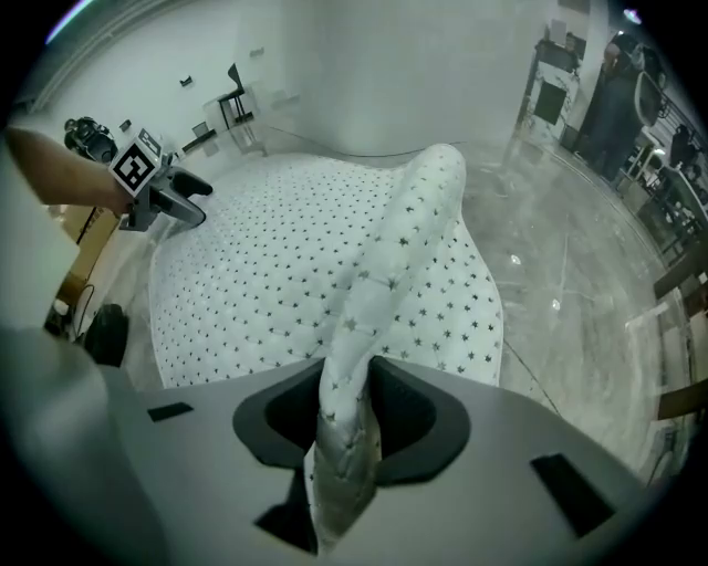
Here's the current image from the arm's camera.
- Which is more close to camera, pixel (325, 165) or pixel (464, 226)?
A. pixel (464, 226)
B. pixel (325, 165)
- A
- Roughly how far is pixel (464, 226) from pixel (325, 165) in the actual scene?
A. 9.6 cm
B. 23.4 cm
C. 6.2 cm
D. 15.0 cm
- B
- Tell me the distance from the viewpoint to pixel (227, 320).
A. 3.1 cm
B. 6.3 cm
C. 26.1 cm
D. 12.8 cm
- D
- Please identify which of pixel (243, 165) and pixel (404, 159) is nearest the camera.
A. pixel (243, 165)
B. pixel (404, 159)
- B
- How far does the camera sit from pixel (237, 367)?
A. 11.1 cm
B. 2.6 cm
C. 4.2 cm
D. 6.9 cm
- A
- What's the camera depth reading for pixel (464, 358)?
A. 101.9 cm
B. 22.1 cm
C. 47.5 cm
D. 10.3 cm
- D
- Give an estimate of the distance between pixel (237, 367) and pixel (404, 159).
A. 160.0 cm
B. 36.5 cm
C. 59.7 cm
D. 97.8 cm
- B
